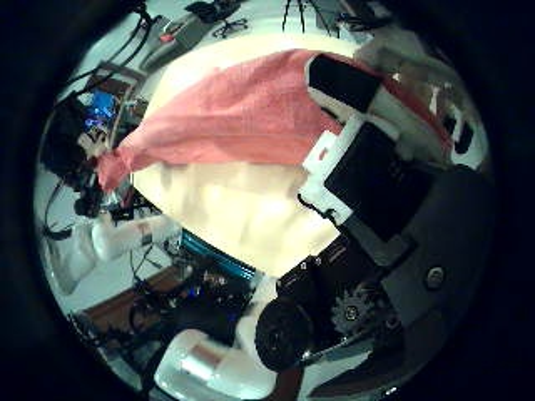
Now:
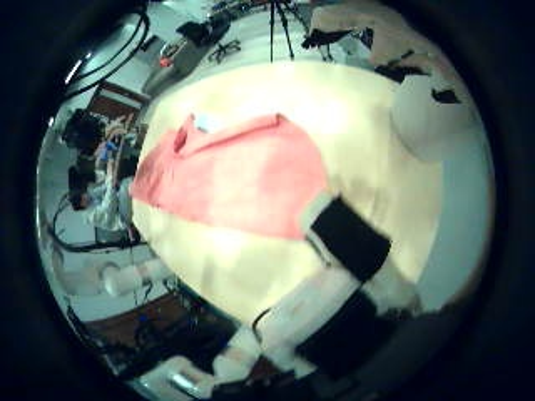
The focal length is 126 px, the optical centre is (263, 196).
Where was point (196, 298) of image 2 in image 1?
[204, 257]
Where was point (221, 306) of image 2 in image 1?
[242, 253]
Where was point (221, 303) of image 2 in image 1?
[243, 248]
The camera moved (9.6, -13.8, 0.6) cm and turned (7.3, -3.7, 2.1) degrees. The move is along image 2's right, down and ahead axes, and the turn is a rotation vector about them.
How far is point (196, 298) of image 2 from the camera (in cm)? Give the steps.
In image 1: (204, 257)
Lens distortion: too large to triangulate
Depth by eye ≈ 39.3 cm
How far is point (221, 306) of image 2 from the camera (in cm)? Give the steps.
In image 1: (242, 253)
Lens distortion: too large to triangulate
Depth by eye ≈ 28.9 cm
